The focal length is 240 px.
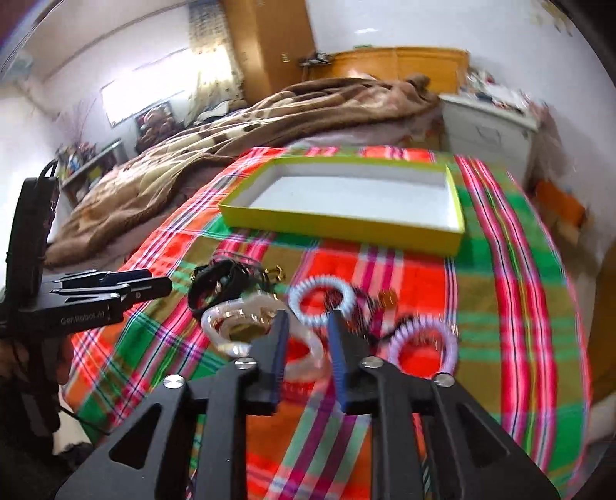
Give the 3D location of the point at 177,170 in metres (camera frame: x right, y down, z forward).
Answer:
(-0.433, -0.295, 0.672)

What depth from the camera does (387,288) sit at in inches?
7.47

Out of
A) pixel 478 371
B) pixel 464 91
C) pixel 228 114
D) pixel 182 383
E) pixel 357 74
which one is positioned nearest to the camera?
pixel 182 383

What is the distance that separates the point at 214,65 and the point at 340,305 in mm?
2802

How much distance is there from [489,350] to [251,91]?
2.584 metres

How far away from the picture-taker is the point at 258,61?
1495 mm

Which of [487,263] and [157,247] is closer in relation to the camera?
[487,263]

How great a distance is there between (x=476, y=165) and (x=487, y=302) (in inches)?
11.96

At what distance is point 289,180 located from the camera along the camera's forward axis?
0.363 m

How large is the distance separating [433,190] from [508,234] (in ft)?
0.392

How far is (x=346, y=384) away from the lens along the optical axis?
0.071 m

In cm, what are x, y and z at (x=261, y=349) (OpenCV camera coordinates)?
(-1.8, 3.6, 8.8)

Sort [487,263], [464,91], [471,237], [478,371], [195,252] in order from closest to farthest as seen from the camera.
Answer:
[478,371], [487,263], [471,237], [195,252], [464,91]

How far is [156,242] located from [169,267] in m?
0.080

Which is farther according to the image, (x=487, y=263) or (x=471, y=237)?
(x=471, y=237)

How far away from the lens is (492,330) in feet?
0.454

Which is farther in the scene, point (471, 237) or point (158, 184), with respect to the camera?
point (158, 184)

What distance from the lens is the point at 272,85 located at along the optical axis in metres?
1.613

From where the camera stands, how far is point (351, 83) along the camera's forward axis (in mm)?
1128

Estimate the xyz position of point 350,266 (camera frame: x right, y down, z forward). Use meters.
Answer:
(0.040, 0.008, 0.214)

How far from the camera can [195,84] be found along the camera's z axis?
1.743 metres

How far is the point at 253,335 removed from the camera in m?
0.179

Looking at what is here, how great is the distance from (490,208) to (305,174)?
0.281 metres
